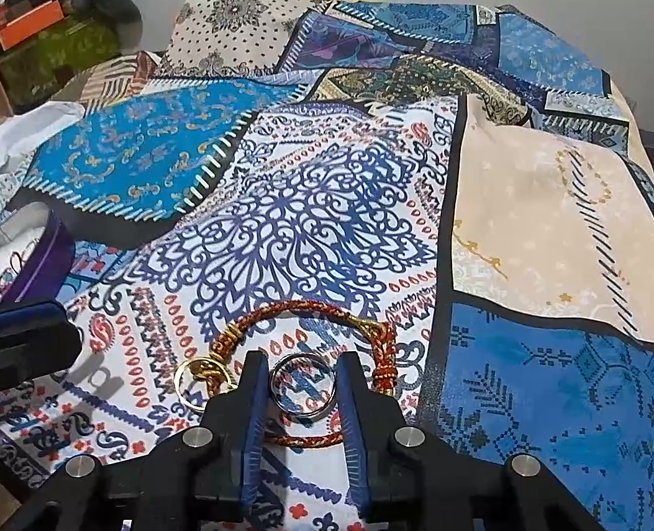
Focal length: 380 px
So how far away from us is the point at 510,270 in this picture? about 16.7 cm
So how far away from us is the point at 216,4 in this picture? about 52.7 cm
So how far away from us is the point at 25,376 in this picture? about 8.5 cm
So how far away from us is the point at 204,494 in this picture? about 6.2 cm
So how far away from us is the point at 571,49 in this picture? about 49.7 cm
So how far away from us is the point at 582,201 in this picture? about 21.9 cm
